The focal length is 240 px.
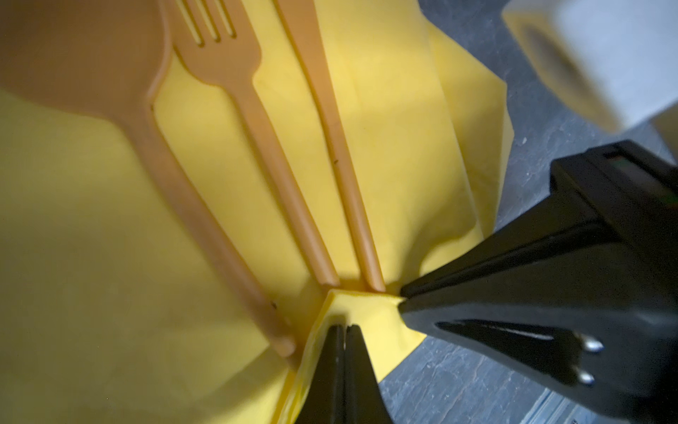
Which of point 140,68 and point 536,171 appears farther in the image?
point 536,171

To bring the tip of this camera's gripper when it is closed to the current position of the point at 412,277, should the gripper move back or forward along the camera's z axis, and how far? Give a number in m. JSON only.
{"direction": "forward", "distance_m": 0.023}

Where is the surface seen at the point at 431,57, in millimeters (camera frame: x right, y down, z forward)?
(37, -58, 101)

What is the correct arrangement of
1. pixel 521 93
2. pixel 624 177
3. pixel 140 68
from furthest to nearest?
pixel 521 93
pixel 624 177
pixel 140 68

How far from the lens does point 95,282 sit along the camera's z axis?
6.6cm

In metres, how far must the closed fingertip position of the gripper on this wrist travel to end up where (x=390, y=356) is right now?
0.04

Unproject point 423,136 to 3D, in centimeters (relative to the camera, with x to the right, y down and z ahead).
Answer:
(3.5, -2.8, 10.5)

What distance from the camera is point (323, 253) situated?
92mm

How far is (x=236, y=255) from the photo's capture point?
3.12 inches

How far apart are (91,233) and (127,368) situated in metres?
0.04

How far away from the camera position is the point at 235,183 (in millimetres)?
77

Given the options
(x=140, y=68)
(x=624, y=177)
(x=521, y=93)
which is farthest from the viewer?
(x=521, y=93)

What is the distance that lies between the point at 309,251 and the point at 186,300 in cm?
4.2

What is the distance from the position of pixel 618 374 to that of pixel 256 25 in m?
0.15

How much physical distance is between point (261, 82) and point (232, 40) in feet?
0.04

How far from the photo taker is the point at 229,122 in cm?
7.4

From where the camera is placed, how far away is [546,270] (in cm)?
7.7

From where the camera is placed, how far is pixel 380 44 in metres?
0.09

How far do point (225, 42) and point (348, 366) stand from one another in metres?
0.10

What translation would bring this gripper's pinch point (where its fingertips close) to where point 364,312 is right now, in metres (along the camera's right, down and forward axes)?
(0.010, -0.009, 0.005)

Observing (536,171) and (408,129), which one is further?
(536,171)

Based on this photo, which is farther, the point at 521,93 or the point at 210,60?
the point at 521,93

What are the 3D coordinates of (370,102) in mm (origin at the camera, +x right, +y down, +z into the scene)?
(11, -38, 94)

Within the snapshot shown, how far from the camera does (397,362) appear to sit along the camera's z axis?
0.12 meters

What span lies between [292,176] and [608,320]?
3.87 inches

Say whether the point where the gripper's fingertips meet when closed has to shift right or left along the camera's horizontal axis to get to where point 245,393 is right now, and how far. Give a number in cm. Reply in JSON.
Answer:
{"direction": "left", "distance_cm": 3.6}

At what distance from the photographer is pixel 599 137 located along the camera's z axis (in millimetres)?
188
